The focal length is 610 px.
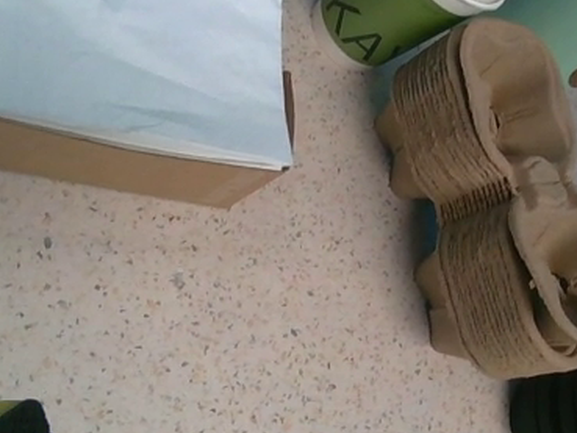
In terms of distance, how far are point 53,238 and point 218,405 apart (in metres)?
0.111

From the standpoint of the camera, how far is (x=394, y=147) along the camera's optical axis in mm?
416

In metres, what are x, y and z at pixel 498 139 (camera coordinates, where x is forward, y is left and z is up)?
(0.407, -0.144, 0.053)

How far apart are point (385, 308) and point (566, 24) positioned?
256 mm

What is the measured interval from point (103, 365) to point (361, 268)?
17.0 centimetres

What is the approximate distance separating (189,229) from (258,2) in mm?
122

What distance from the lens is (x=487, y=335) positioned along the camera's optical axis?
0.336 m

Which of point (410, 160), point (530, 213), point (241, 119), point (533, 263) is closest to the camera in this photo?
point (241, 119)

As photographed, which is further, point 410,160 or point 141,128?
point 410,160

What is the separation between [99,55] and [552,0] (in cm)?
34.8

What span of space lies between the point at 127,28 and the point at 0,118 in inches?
2.65

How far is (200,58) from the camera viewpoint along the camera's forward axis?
0.282 metres

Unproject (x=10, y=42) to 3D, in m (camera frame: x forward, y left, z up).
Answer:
(0.233, 0.103, 0.065)

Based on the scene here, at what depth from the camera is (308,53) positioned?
1.349ft

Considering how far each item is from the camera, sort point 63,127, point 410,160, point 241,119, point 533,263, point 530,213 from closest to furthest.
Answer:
1. point 63,127
2. point 241,119
3. point 533,263
4. point 530,213
5. point 410,160

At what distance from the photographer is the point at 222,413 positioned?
30.2cm

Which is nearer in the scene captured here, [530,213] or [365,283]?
[530,213]

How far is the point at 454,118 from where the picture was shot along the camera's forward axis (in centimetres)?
34.3

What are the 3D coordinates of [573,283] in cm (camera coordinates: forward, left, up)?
(37.1, -18.0, -4.2)

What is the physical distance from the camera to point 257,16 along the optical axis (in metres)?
0.309

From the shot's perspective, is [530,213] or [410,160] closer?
[530,213]

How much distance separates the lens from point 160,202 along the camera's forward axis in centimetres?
31.6

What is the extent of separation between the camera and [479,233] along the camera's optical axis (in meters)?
0.340
